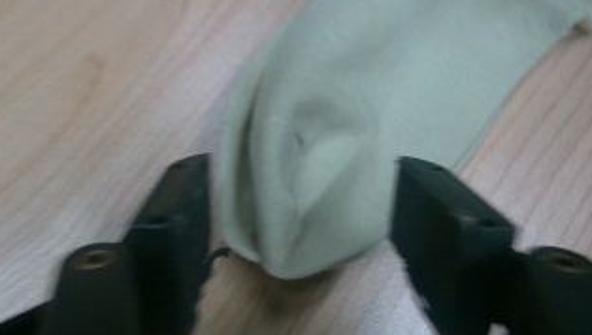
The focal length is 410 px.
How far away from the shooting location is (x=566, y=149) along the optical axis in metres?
0.152

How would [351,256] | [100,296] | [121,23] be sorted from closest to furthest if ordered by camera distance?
[100,296] → [351,256] → [121,23]

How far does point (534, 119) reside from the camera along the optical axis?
0.509 feet

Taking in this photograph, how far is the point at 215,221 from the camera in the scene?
12.1 centimetres

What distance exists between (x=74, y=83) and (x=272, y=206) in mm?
89

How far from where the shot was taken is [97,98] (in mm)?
134

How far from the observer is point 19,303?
109mm

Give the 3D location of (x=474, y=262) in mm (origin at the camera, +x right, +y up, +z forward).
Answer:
(30, -16, 71)

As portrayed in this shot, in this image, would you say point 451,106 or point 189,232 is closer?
point 189,232

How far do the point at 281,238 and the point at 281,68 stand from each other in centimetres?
4.7

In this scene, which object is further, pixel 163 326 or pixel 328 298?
pixel 328 298

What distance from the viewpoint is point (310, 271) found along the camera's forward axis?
0.104 m

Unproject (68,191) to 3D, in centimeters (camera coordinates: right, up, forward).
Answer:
(-7.1, -0.7, 12.2)

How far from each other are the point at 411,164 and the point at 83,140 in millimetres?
101

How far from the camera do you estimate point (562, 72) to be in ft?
0.541

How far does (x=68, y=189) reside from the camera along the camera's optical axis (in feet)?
0.400

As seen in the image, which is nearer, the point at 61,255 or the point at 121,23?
the point at 61,255

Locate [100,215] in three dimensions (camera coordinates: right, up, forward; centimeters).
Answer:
(-6.0, -1.5, 12.1)

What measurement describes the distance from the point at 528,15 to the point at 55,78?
18.1 centimetres

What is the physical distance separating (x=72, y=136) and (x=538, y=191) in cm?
15.7

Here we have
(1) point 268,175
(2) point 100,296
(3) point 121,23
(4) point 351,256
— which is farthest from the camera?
(3) point 121,23

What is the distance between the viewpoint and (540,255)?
7.0 cm

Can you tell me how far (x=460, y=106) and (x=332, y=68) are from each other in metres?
0.058
